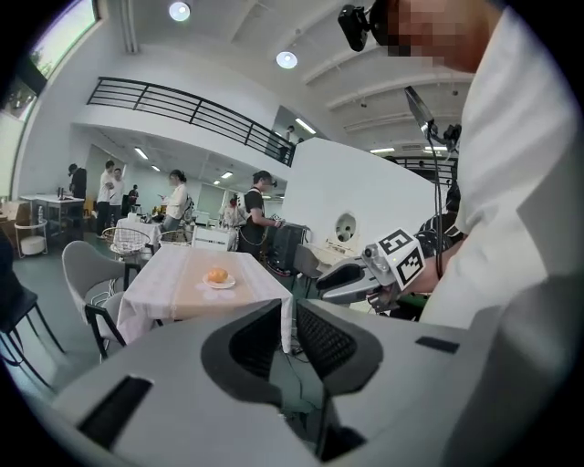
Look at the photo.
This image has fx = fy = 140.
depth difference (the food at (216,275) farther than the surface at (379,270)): 1.2 feet.
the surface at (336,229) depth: 9.1 feet.
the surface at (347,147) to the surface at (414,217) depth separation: 3.3 feet.
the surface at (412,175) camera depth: 6.0 feet.
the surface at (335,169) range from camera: 9.8 feet.
